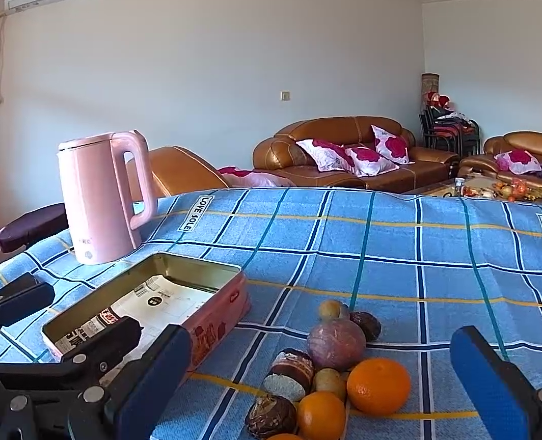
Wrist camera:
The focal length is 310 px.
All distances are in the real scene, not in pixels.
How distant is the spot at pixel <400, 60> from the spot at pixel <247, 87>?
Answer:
It comes to 2.29 metres.
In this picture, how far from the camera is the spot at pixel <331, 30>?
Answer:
About 2.89 metres.
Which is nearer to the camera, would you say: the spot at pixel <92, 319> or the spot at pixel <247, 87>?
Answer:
The spot at pixel <92, 319> is closer.
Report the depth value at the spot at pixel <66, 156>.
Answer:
The camera is 0.44 metres from the spot at pixel <66, 156>.
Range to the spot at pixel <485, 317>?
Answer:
Looks like 0.26 metres.
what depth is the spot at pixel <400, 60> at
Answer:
Somewhere near 3.51 metres.
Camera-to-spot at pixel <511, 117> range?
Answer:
It's roughly 2.94 metres from the lens.
